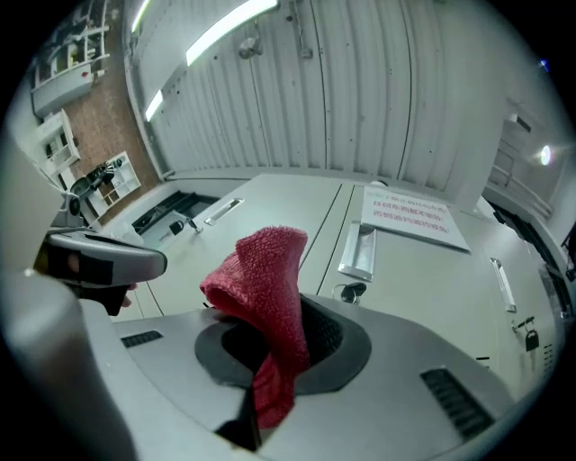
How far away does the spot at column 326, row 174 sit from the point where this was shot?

I'd say 50.4 inches.

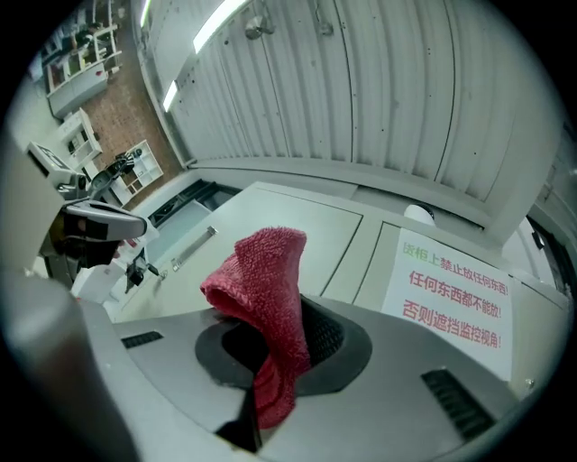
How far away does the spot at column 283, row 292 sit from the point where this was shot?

I'd say 2.5 inches.

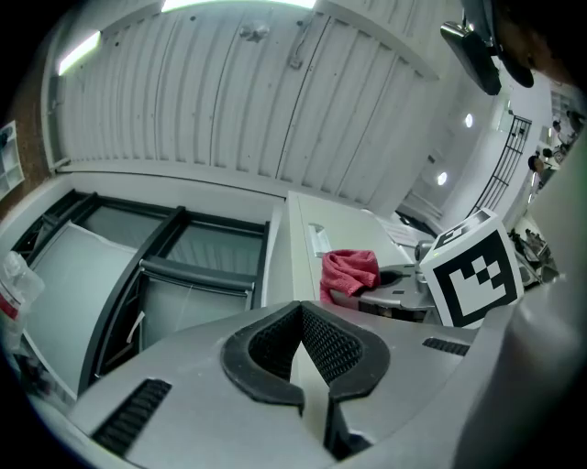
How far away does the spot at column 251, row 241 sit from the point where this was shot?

I'd say 54.5 inches.

